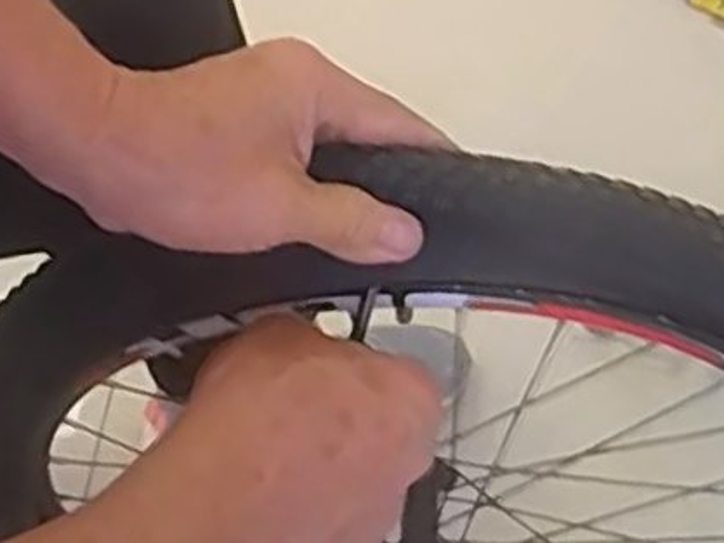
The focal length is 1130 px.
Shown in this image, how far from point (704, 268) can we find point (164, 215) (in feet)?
0.677

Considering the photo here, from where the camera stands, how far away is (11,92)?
374 millimetres

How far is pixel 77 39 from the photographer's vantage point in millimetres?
391

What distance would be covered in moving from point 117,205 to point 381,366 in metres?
0.112

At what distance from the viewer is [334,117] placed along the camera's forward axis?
0.423m

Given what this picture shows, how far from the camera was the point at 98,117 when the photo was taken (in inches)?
15.04

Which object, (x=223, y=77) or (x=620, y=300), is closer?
(x=223, y=77)

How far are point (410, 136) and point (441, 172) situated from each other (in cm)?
2.0

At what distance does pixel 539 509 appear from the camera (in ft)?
2.191

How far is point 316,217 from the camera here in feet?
1.357

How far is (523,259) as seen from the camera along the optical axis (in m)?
0.439

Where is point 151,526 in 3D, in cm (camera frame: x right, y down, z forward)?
(-6.1, 7.5, 32.4)

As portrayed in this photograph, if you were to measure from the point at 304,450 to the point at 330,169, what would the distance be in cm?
11.4

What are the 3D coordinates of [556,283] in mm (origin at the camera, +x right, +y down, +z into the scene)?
(77, 5, 449)

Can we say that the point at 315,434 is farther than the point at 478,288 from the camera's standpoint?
No

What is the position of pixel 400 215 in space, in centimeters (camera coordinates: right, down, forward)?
(1.4, -2.1, 43.2)

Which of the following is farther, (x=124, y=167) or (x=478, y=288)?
(x=478, y=288)

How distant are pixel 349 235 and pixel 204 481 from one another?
11.9 cm

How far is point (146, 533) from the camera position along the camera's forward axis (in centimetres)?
32.2

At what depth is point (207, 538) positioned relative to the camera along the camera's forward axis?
33.4 cm

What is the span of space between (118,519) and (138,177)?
12.6 cm
